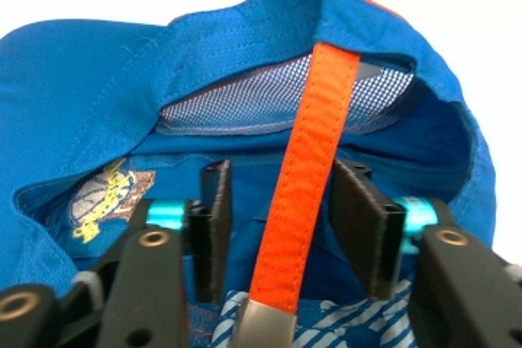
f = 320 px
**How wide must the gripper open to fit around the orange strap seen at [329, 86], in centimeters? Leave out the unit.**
1.2

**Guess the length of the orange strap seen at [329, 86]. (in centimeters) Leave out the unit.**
7.3

